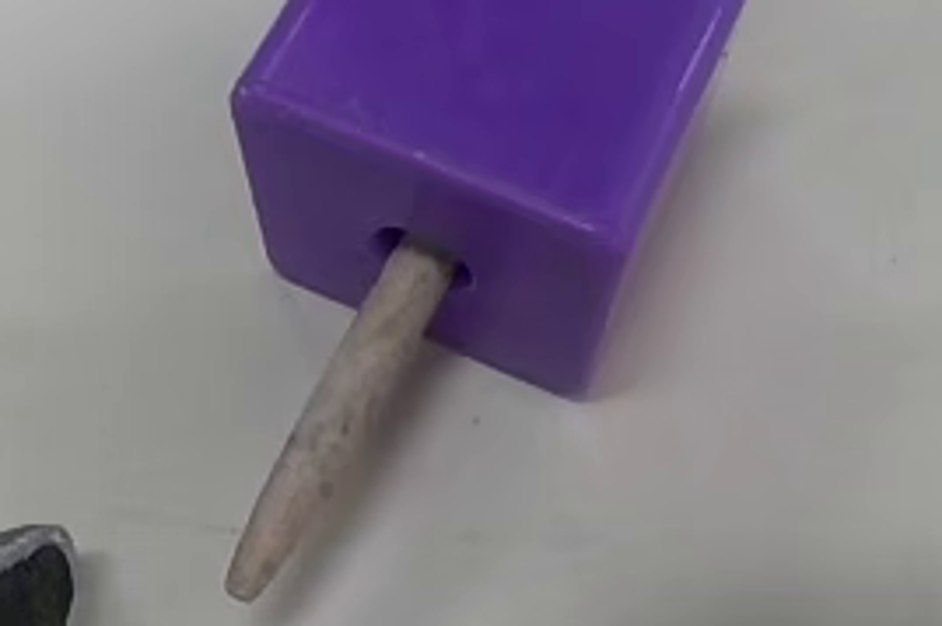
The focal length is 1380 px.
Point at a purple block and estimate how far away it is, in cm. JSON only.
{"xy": [478, 75], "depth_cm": 9.0}
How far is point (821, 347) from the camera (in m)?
0.11
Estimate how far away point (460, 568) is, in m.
0.10
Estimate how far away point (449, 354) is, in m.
0.11
